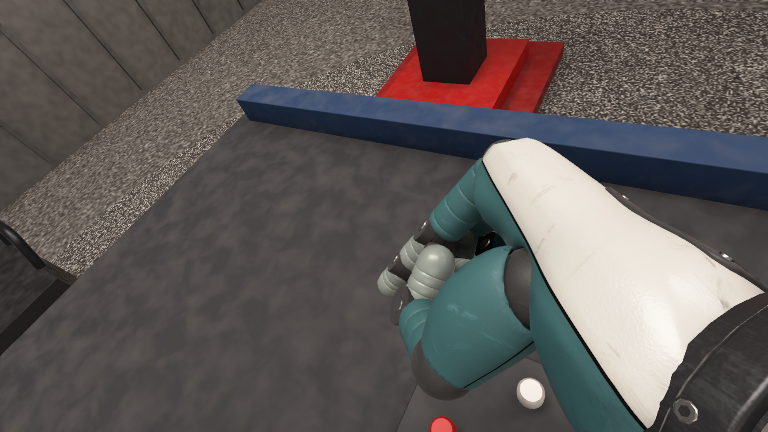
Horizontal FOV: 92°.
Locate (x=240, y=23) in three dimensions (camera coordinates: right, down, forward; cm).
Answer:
(-146.3, -196.3, 377.2)

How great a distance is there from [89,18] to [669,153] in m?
3.80

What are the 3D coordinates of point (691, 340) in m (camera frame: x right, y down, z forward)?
(0.050, 0.020, 0.061)

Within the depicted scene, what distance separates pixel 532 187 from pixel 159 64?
404.6cm

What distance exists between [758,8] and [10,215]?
4.74 metres

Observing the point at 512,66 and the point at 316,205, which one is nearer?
the point at 316,205

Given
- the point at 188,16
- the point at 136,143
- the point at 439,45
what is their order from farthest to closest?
the point at 188,16 → the point at 136,143 → the point at 439,45

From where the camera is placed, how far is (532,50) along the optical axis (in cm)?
206.6

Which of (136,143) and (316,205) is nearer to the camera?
(316,205)

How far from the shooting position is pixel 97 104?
3.00 meters

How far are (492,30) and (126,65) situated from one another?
9.688ft

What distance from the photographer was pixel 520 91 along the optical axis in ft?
6.16

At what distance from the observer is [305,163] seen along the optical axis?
0.72m

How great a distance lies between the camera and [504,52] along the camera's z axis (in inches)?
76.72

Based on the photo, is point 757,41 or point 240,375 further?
point 757,41

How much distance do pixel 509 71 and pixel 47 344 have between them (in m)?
1.94

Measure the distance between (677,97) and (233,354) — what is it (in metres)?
2.09

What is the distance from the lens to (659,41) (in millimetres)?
1960

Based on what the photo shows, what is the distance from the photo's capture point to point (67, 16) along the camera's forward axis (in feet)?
8.91

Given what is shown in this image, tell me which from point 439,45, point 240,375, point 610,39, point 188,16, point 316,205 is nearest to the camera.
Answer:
point 240,375

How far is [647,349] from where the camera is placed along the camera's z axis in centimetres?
6.3

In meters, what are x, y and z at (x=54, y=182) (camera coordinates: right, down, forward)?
(-2.429, -0.247, 2.726)

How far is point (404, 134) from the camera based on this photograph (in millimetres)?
645
